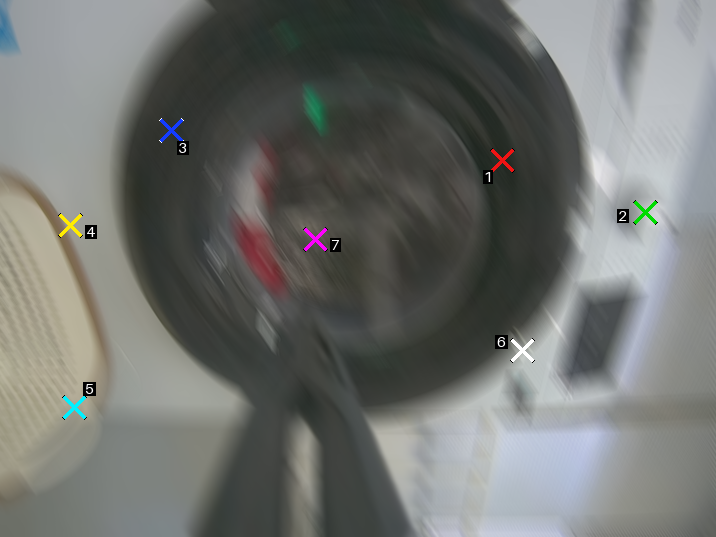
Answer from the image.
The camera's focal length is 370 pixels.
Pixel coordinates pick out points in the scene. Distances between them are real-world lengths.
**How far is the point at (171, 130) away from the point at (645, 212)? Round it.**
About 47 centimetres

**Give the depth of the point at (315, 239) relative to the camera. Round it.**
About 46 centimetres

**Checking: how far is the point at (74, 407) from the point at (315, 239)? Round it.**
About 34 centimetres

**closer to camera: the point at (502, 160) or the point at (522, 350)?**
The point at (502, 160)

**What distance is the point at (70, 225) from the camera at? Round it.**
About 38 centimetres

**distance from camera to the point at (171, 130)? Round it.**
About 31 centimetres

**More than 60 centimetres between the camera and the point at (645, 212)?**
No

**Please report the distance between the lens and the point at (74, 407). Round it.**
About 37 centimetres

